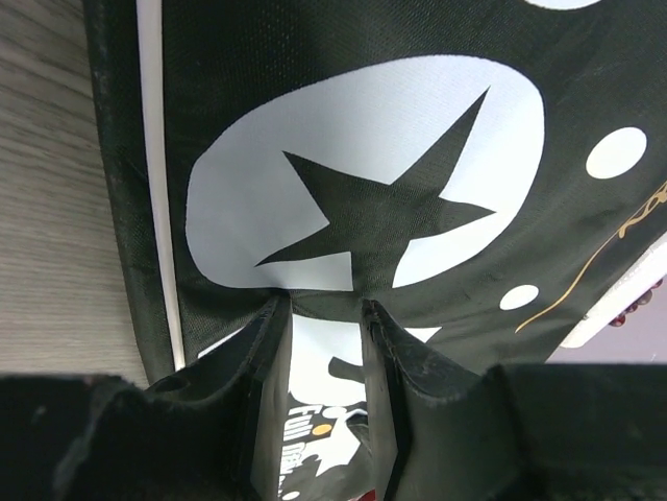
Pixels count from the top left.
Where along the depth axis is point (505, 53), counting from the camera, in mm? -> about 104 millimetres
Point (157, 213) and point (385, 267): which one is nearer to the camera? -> point (157, 213)
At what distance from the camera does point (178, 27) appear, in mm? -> about 73 millimetres
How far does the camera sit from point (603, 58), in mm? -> about 122 millimetres
